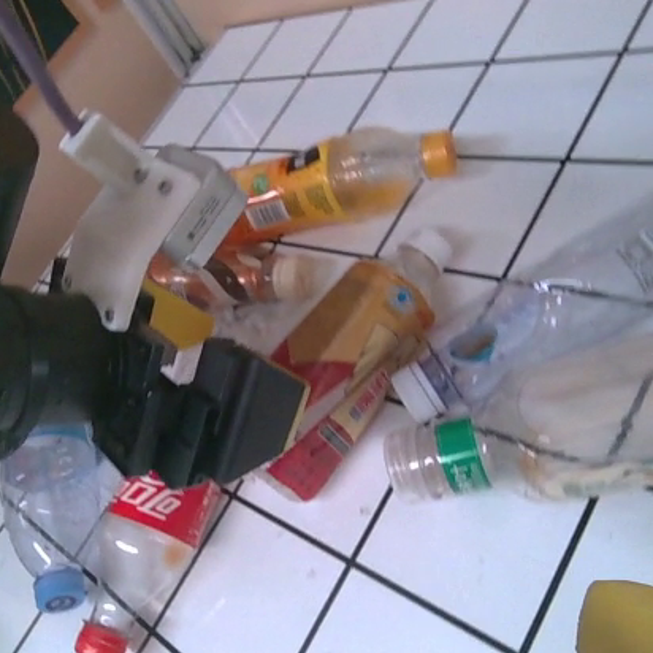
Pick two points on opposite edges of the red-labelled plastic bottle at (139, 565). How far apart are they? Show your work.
Physical span ≈ 5.8 cm
Opposite edges: (97, 542), (175, 585)
Span in the image = √((175 - 97)² + (585 - 542)²) = 89 px
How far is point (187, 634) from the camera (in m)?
0.384
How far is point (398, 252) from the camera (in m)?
0.394
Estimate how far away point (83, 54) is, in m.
0.756
